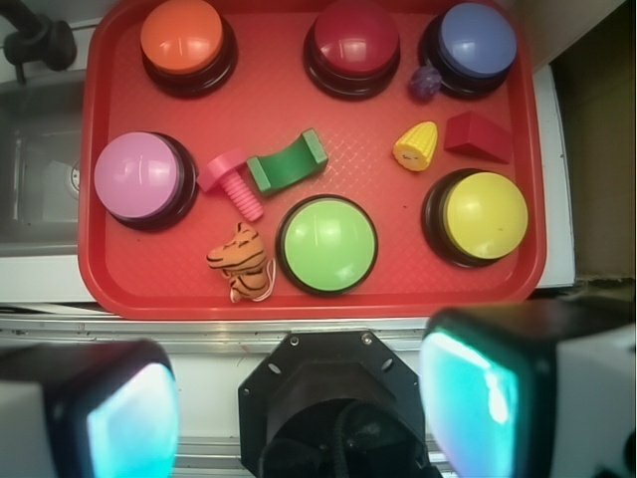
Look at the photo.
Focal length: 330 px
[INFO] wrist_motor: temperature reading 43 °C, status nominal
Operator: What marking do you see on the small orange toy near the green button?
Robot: Dark, tiger-like stripes
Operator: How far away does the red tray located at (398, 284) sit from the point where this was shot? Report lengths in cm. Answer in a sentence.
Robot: It's about 28.0 centimeters away.
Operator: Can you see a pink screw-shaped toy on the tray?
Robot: Yes, near the pink button
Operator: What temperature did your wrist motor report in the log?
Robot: My wrist motor reported a temperature of 43 °C.
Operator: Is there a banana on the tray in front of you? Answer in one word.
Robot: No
